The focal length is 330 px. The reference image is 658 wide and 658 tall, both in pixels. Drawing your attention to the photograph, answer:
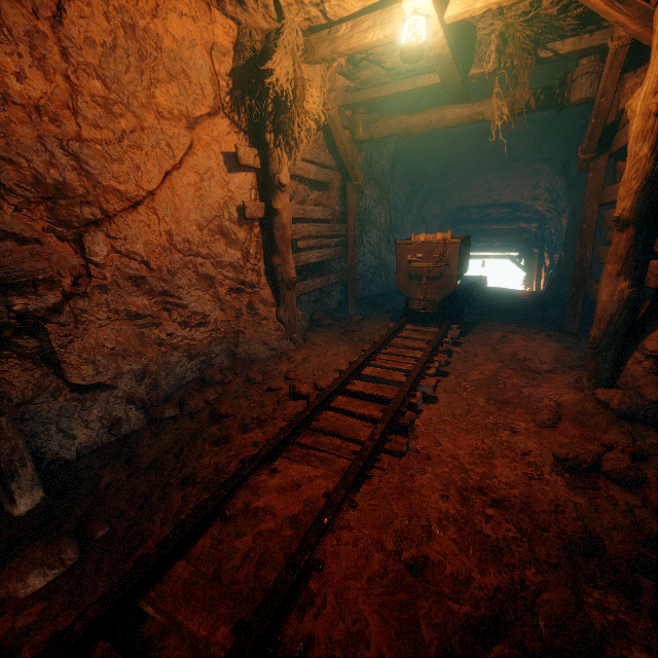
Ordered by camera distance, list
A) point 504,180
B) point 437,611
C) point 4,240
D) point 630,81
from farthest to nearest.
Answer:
point 504,180, point 630,81, point 4,240, point 437,611

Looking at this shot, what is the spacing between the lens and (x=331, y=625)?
61.4 inches

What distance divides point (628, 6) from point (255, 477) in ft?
18.3

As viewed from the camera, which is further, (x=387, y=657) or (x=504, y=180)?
(x=504, y=180)

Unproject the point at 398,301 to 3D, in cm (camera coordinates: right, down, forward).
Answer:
(192, -76, 912)

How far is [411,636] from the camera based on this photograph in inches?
59.8

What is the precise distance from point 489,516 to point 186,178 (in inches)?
183

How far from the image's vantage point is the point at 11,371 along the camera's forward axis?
2.82 metres

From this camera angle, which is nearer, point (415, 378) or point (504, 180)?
point (415, 378)

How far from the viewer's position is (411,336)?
5.26m

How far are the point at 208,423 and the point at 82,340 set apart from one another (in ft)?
4.78

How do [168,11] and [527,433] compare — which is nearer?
[527,433]

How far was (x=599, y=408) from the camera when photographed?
3.29m

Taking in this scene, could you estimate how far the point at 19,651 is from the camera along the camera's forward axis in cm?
169

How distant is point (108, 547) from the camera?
2209 millimetres

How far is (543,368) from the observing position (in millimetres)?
4641

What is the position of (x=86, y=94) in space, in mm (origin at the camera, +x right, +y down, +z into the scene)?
(-2247, -2180, 3053)

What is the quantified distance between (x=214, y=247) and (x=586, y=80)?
5.89 meters

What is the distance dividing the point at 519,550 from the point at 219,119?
214 inches

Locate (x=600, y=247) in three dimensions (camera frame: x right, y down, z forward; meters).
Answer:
(3.95, -1.19, 4.78)

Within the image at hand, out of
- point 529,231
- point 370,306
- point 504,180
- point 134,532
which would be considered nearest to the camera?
point 134,532

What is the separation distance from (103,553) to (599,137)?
7.23 metres

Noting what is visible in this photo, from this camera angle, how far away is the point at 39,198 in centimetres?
286
